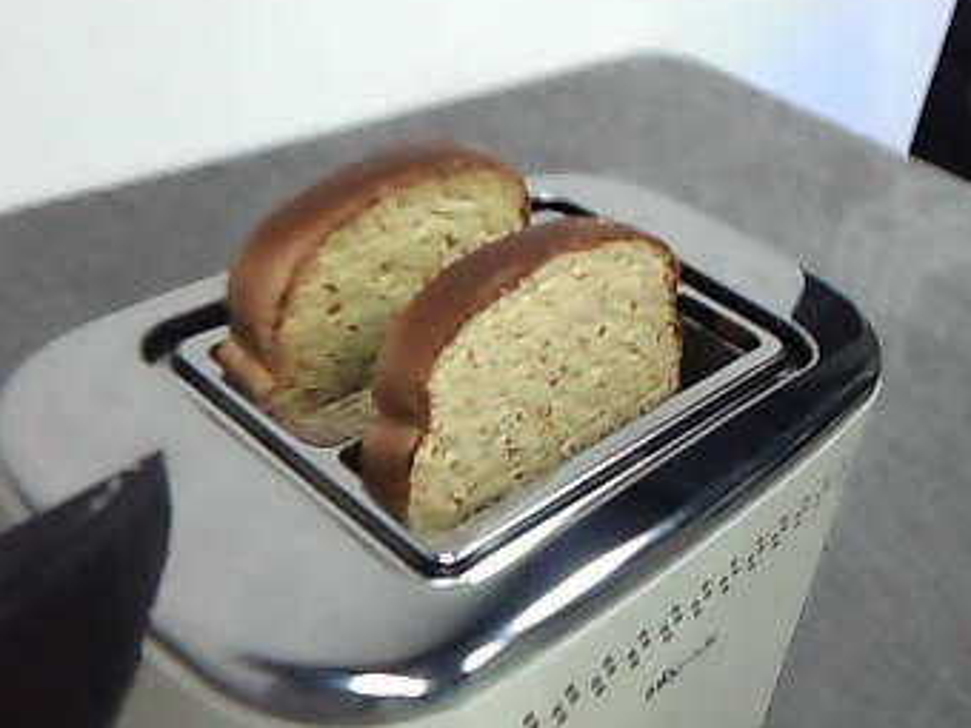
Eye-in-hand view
Operator: Assuming the bread seen at (x=538, y=346) stays put, should the toaster seen at (x=384, y=718) be carried down or up in the picture to reach it?
Robot: up
Operator: Getting the bread seen at (x=538, y=346) to the toaster seen at (x=384, y=718) means moving it which way on screen, right or left?
Robot: left
